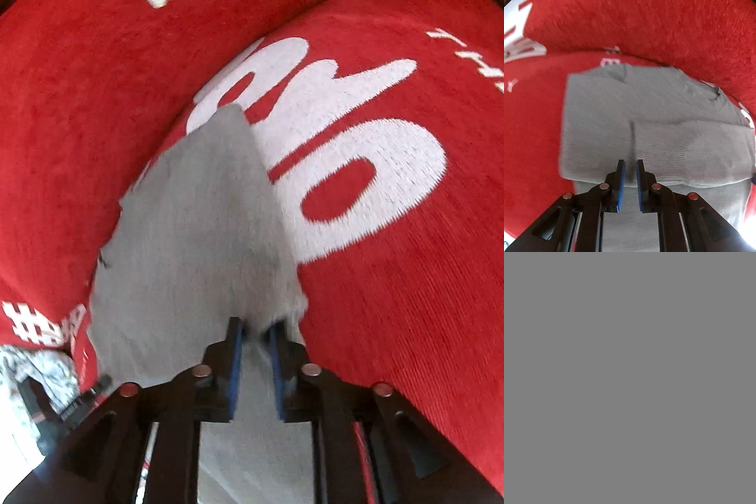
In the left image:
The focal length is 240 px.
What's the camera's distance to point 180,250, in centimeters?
Approximately 16.2 centimeters.
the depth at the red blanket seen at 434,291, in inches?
The camera is 3.2 inches from the red blanket seen at 434,291.
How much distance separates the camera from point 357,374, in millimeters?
Close to 100 millimeters.
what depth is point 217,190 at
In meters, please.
The depth is 0.142 meters.
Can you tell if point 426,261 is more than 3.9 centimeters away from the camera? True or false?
True.
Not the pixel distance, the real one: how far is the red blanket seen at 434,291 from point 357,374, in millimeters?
Best guess: 55 millimeters.
